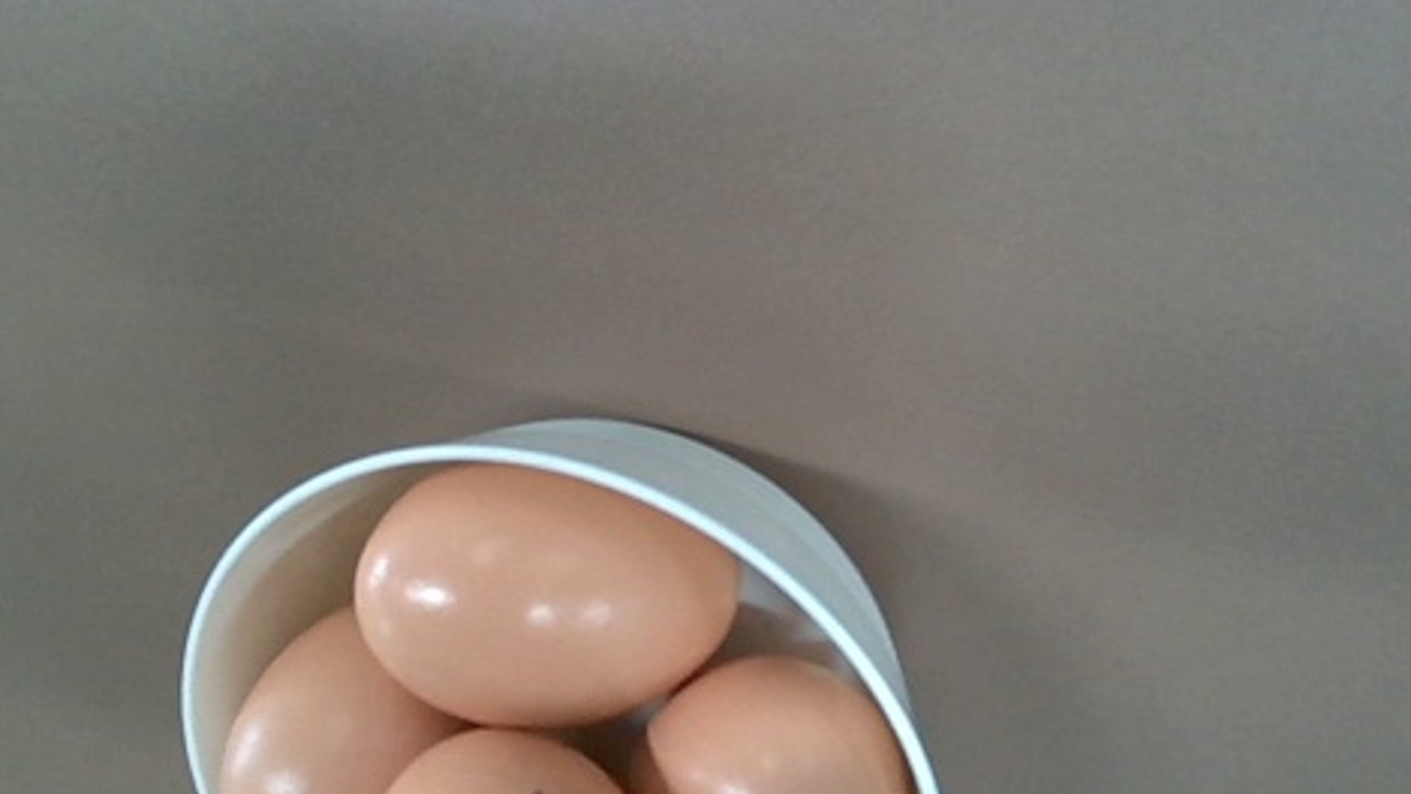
point-to-point distance the topmost egg at <524, 597>–the white bowl at <284, 575>: 2.0 inches.
width of the topmost egg at <524, 597> in scene: 1.4 inches.
shallower of the white bowl at <284, 575> and the topmost egg at <524, 597>: The topmost egg.
